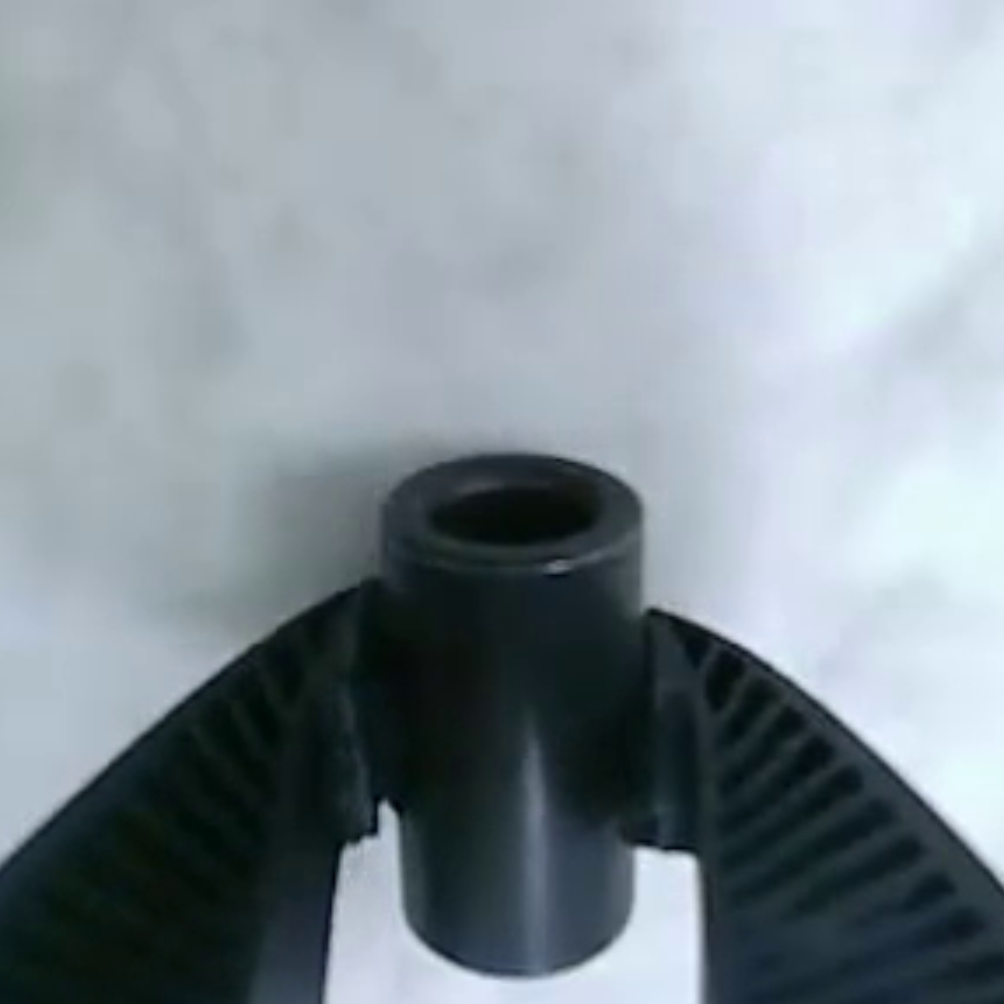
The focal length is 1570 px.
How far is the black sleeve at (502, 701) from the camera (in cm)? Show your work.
Physical size ~ 4.3 cm
Opposite edges: (494, 973), (511, 456)
Size in pixels = sqrt((511 - 494)**2 + (973 - 456)**2) = 517 px
Distance from the camera = focal length * physical size / size in pixels = 1570 * 4.3 / 517 = 13.1 cm
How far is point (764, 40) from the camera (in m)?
0.121
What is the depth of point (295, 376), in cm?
13.0
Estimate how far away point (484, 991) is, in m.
0.161
